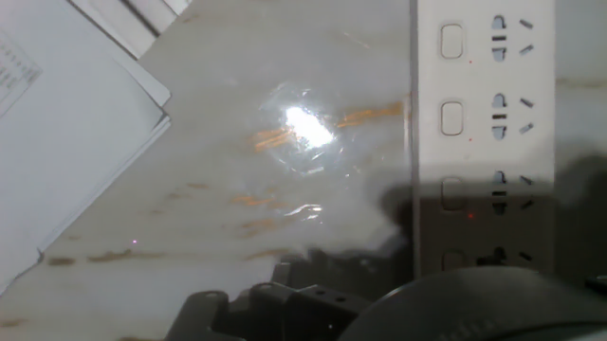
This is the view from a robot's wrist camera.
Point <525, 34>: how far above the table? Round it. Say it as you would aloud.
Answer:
three centimetres
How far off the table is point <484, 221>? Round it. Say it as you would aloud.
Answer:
three centimetres
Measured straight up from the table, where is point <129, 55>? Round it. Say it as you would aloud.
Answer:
zero centimetres
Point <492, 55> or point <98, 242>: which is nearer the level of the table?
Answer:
point <98, 242>
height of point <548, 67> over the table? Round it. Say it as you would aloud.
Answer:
three centimetres
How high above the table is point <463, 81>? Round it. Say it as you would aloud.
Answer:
three centimetres
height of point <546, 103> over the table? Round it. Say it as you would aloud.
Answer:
three centimetres
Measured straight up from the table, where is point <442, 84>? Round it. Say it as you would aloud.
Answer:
three centimetres
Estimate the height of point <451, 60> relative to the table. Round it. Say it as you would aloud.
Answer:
three centimetres
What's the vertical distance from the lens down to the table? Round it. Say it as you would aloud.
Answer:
twenty-seven centimetres
